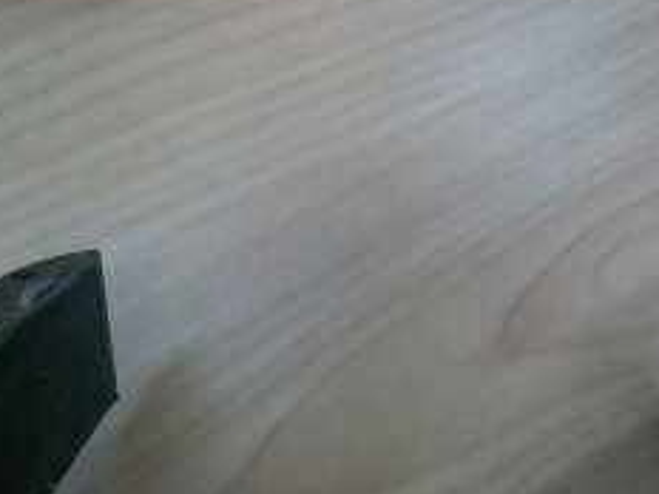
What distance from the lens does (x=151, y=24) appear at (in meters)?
0.14

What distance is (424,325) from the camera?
0.351 feet

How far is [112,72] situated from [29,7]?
0.095 ft

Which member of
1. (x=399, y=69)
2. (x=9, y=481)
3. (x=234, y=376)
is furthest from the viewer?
(x=399, y=69)

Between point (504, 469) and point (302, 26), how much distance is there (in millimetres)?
99

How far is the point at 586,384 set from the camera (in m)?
0.10

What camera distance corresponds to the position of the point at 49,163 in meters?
0.12

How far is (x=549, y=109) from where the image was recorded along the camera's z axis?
125mm

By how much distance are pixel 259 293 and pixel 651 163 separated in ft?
0.26

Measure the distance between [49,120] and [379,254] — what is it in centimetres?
7.4

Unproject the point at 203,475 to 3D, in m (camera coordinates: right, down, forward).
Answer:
(-0.020, 0.036, 0.098)

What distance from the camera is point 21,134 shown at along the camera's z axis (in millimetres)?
128

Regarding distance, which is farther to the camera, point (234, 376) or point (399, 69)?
point (399, 69)

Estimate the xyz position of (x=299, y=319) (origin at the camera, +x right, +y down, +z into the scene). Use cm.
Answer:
(-0.5, 1.3, 10.9)

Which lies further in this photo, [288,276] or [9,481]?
[288,276]

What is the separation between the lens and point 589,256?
111mm

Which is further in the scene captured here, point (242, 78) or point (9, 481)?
point (242, 78)

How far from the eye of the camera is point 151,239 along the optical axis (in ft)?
0.38

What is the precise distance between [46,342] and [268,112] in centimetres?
7.0

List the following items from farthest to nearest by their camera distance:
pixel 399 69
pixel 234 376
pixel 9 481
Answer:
pixel 399 69 > pixel 234 376 > pixel 9 481

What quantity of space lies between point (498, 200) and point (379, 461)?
0.05 m

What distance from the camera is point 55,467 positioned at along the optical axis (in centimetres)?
7.4

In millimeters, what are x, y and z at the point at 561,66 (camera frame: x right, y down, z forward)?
(49, -38, 129)
